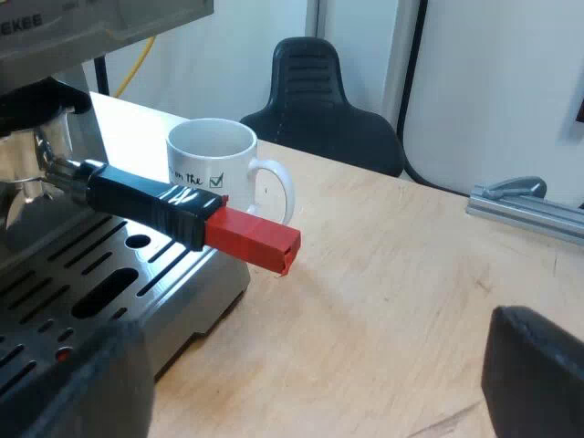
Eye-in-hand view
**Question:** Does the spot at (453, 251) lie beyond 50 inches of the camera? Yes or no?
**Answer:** No

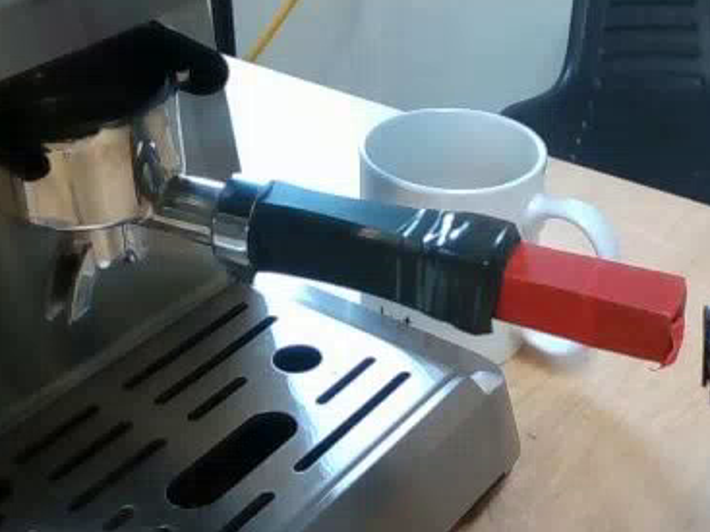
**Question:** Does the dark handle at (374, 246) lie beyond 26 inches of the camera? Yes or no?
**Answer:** No

